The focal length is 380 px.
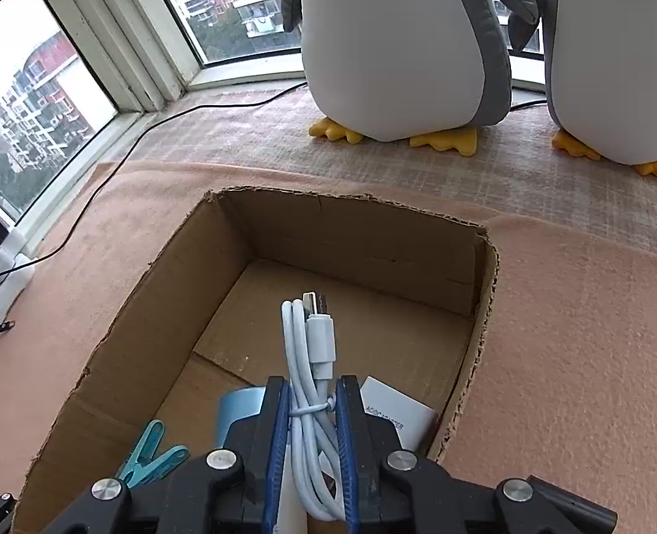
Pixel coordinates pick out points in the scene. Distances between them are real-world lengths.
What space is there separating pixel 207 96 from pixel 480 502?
56.5cm

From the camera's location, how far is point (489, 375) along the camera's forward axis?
6.82 inches

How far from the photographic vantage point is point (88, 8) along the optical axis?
372 millimetres

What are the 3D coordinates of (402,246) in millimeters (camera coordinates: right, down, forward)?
(36, -10, 182)

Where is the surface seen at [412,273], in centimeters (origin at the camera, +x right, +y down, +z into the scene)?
(4.3, 0.3, 19.2)

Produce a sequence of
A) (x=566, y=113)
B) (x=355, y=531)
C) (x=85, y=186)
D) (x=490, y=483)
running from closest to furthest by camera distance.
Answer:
(x=355, y=531)
(x=490, y=483)
(x=566, y=113)
(x=85, y=186)

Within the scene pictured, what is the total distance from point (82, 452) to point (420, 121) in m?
0.33

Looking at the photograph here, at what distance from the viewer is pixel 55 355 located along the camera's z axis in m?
0.27

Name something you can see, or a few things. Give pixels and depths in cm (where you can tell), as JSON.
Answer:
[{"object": "box", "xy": [359, 231], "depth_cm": 19.0}, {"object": "cable", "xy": [309, 385]}, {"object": "cloth", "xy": [615, 354], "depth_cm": 15.5}]

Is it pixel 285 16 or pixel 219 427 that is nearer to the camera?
pixel 219 427

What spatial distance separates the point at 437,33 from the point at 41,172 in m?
0.56

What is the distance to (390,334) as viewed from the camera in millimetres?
197

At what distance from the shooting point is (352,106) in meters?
0.29

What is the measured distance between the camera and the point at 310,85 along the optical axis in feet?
1.02

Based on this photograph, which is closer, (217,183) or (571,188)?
(571,188)

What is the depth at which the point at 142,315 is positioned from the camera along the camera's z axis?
192 millimetres

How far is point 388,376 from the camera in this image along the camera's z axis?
7.24 inches

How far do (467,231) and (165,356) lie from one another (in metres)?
0.18
